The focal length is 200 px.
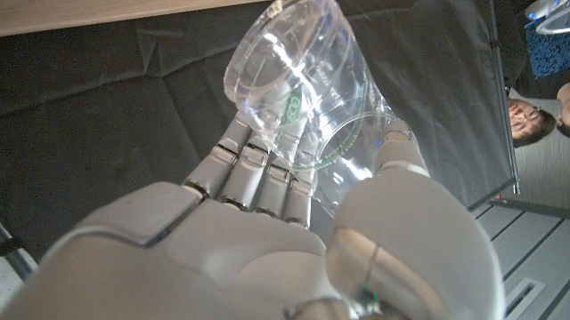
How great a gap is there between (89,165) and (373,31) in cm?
81.8

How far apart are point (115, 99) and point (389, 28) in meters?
0.78

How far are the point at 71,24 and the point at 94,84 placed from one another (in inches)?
3.79

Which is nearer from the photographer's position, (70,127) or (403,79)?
(70,127)

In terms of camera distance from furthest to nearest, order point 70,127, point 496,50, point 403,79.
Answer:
point 496,50, point 403,79, point 70,127

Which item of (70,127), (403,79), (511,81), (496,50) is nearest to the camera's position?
(70,127)

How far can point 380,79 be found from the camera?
63.7 cm

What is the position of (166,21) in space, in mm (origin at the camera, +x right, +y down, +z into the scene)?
(-273, -300, 442)

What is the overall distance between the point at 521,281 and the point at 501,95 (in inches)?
44.93

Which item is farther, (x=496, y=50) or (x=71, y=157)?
(x=496, y=50)

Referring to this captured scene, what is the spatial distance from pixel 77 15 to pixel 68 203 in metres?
0.34

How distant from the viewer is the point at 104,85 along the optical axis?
420mm

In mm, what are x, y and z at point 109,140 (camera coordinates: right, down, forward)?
(-388, -54, 431)

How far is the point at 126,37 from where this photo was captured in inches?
16.72

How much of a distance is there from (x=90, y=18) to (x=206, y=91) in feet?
0.72

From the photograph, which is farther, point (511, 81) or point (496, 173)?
point (511, 81)

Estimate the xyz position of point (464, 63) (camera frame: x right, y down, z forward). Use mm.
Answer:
(675, -367, 759)

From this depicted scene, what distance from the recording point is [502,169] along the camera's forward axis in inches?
33.93

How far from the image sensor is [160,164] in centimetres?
46.5

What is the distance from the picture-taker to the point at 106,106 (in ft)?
1.39

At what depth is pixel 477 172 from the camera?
0.82m

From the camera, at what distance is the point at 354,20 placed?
595 mm

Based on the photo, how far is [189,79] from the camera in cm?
46.9
